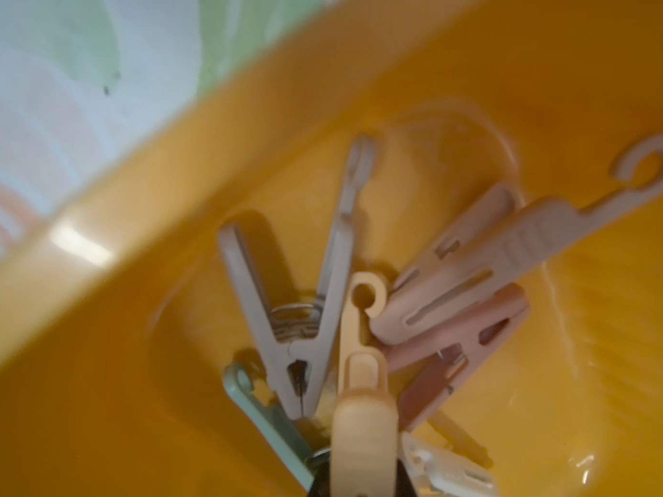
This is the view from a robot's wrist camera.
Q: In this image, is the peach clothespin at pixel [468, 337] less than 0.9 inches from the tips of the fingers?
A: no
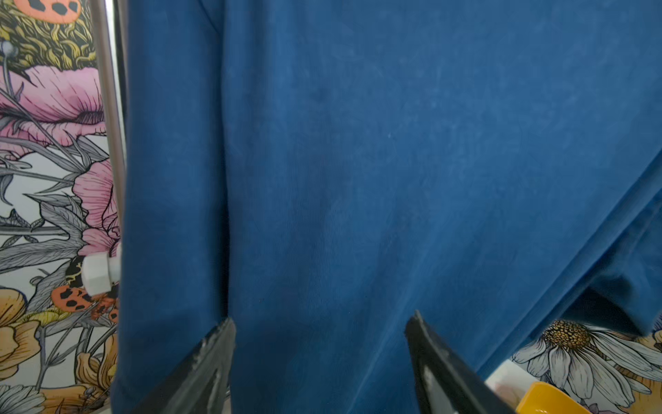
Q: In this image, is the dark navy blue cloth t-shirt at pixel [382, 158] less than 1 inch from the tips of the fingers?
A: no
